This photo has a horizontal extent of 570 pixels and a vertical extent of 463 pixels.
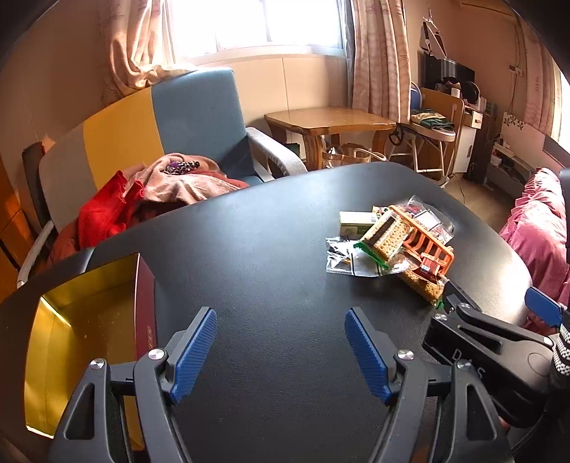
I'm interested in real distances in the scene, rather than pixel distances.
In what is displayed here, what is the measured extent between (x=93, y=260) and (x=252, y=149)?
31.61 inches

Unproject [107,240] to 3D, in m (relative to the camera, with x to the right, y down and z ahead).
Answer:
(-0.435, 0.012, 0.415)

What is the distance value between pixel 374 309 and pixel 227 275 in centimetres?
20.8

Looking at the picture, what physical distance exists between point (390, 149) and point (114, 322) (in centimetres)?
195.8

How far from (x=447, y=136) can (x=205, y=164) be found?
1.532 m

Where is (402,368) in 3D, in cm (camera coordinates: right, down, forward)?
(4.4, 4.9, 6.1)

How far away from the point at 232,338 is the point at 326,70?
155.8 centimetres

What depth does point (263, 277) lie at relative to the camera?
11.95 inches

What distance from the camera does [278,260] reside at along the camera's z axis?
1.069 ft

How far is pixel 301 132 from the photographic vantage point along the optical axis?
0.839m

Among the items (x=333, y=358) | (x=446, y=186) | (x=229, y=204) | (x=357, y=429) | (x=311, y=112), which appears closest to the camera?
(x=357, y=429)

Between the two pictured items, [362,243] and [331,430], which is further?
[362,243]

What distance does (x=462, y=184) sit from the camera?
5.009 feet

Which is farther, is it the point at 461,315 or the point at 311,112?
the point at 311,112

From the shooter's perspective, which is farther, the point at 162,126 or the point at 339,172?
the point at 162,126

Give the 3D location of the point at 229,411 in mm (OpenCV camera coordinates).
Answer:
(-57, 182, 165)

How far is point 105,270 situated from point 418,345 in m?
0.463

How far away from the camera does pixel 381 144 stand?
1.032 metres

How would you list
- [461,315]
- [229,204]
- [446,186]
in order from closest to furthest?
1. [461,315]
2. [229,204]
3. [446,186]

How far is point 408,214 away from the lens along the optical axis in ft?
1.041

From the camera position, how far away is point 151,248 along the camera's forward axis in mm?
374

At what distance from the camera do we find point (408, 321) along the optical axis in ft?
0.746

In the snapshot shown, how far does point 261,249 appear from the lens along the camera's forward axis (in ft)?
1.140
